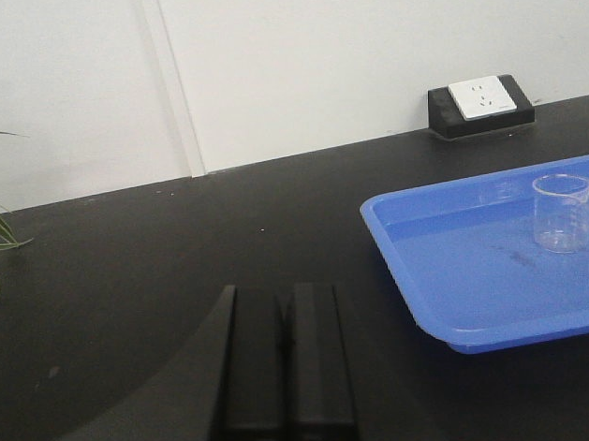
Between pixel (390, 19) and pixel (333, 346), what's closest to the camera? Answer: pixel (333, 346)
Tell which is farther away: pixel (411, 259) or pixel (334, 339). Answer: pixel (411, 259)
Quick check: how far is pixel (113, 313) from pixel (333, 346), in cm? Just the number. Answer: 43.1
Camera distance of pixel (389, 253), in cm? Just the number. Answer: 41.7
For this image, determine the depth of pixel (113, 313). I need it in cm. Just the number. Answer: 47.0
